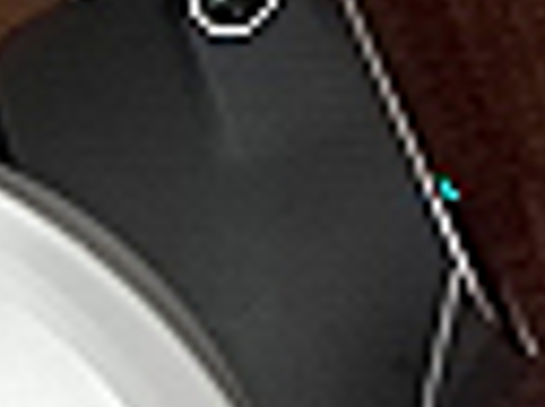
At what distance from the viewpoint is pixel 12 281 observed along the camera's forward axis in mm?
132

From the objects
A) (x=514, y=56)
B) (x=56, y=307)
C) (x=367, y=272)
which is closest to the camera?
(x=56, y=307)

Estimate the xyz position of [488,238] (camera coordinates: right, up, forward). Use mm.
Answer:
(179, -32, 714)

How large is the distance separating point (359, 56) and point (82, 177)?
18.2 centimetres

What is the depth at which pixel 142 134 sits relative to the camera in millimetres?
485

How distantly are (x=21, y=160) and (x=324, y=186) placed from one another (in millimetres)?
201

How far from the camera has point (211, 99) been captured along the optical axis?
473 millimetres

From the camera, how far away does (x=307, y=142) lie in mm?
460

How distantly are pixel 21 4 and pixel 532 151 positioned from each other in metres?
0.501

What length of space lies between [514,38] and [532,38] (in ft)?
0.042

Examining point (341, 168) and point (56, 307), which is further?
point (341, 168)

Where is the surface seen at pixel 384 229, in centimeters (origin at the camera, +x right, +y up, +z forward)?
(5.9, -1.5, 44.3)

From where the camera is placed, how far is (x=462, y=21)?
2.340ft

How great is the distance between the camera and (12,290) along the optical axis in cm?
13.3

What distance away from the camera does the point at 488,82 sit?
2.326 feet

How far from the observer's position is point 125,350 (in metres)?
0.131

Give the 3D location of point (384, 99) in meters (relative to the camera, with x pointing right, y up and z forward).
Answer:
(0.059, 0.056, 0.459)

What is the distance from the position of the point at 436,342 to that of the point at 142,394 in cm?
31.8

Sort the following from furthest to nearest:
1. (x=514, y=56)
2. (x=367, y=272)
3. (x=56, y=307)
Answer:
(x=514, y=56), (x=367, y=272), (x=56, y=307)

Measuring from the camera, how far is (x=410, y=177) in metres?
0.447

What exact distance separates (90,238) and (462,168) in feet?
1.996
